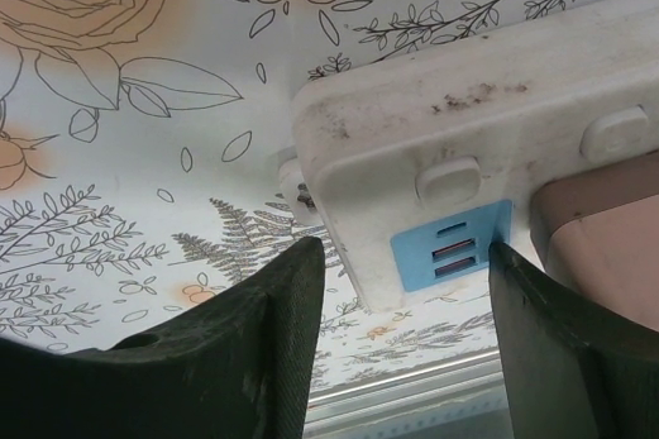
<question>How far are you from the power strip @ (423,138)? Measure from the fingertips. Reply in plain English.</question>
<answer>Right now, the power strip @ (423,138) is 5.3 centimeters from the gripper tips.</answer>
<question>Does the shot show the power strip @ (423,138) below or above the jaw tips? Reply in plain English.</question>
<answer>In the shot, the power strip @ (423,138) is above the jaw tips.</answer>
